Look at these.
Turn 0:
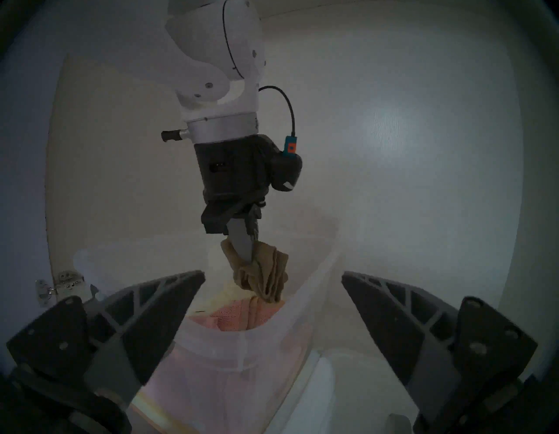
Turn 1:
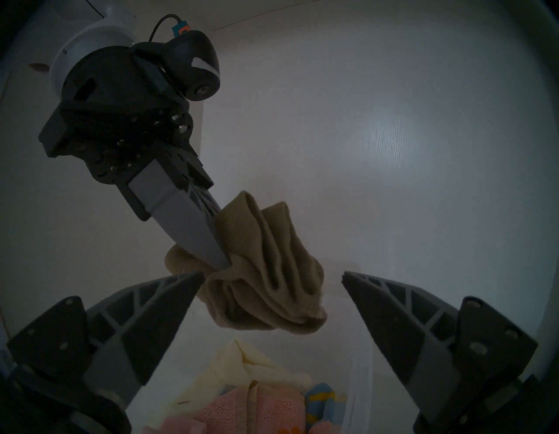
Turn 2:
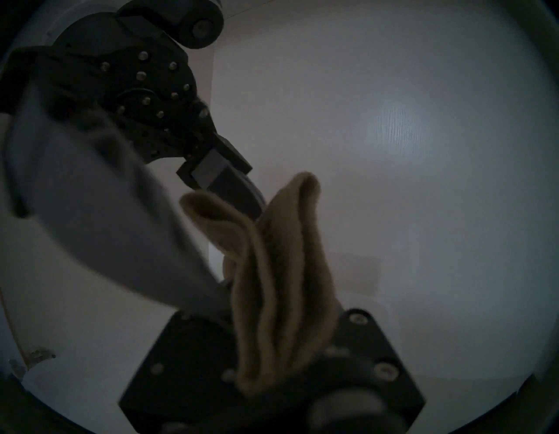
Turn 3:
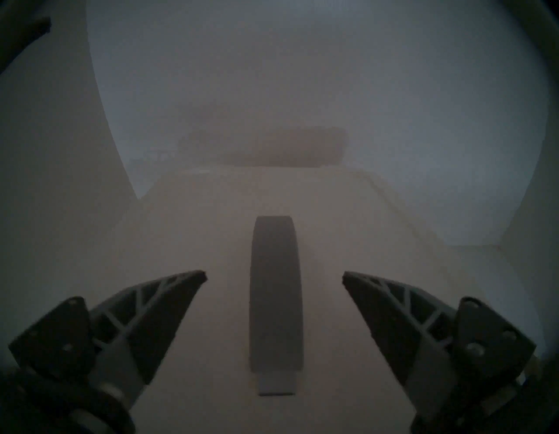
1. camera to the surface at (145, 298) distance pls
7.6 cm.
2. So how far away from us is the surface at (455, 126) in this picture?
33.0 cm.
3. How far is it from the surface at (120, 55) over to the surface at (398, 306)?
52.4 cm.
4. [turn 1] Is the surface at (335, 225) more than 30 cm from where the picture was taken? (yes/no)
Yes.
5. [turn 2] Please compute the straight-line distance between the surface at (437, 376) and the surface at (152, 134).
66.2 cm.
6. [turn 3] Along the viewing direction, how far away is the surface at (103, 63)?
32.2 cm.
